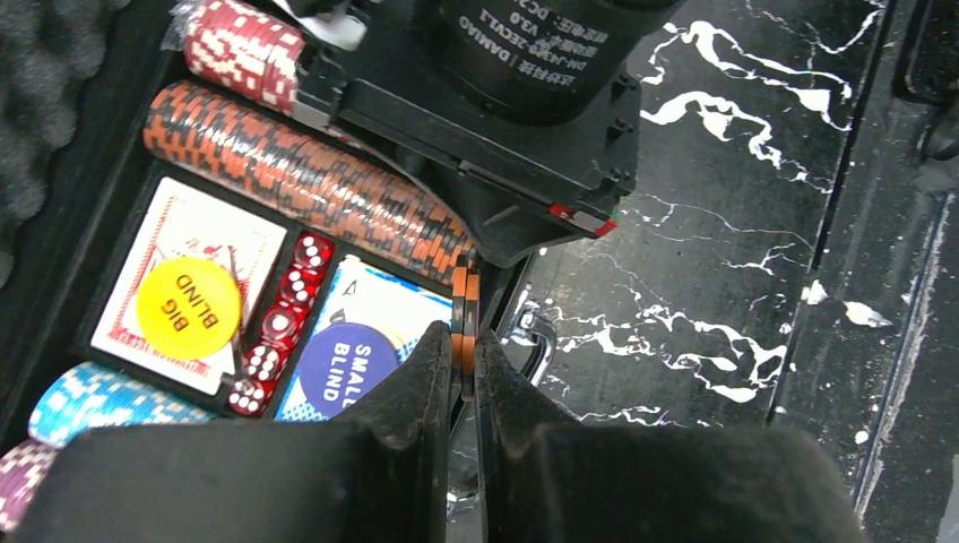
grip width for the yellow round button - 0.048 m.
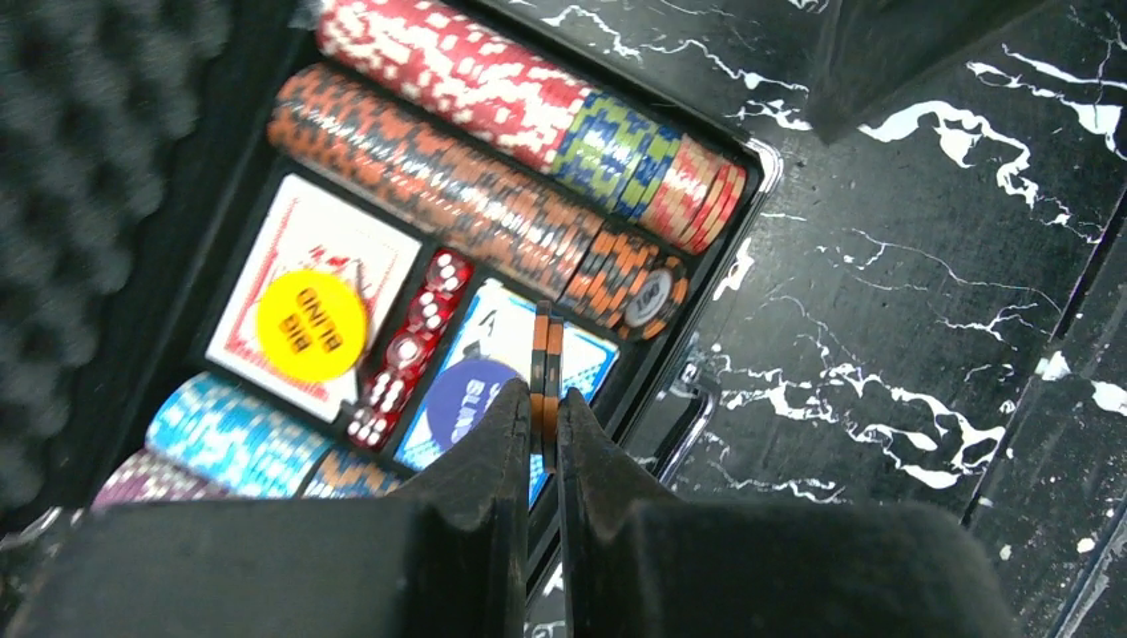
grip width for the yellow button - 0.047 m.
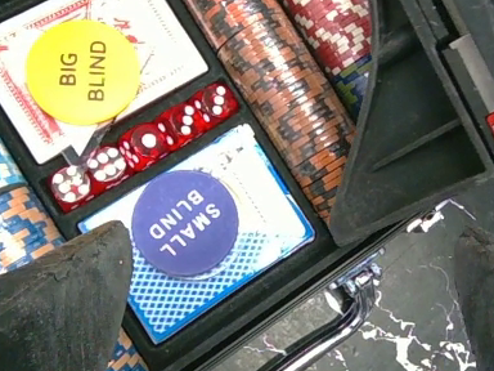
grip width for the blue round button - 0.047 m.
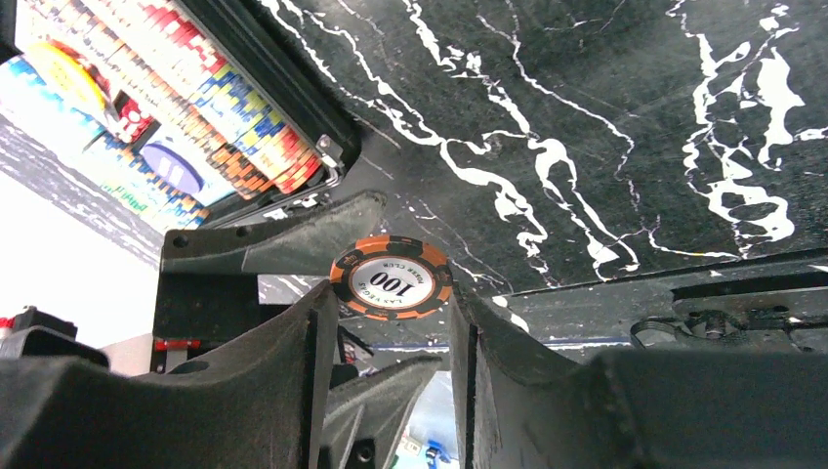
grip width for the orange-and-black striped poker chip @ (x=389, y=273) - 0.039 m.
